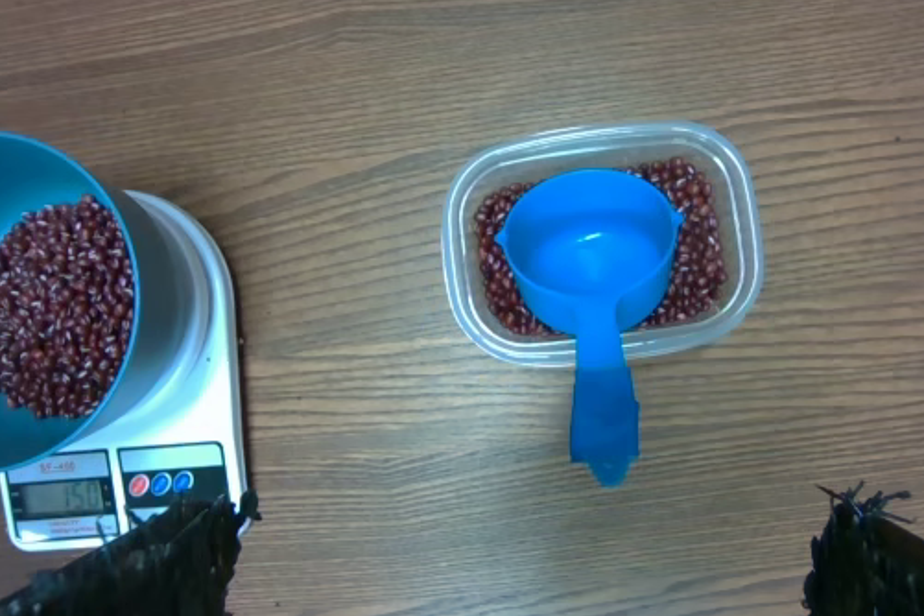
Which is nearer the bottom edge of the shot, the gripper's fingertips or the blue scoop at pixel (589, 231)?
the gripper's fingertips

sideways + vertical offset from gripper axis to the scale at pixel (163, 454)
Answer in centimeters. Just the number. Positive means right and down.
[-23.0, 16.1]

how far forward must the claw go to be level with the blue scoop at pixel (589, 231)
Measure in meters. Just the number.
0.249

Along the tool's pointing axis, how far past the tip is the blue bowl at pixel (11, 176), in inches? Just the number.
10.0

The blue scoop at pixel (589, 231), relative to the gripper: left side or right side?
right

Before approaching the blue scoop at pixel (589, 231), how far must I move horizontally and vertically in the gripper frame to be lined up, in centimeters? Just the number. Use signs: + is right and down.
[2.9, 2.6]

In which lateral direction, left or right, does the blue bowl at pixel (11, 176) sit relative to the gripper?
left

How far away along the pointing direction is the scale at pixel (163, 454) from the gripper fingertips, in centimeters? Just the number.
22.3

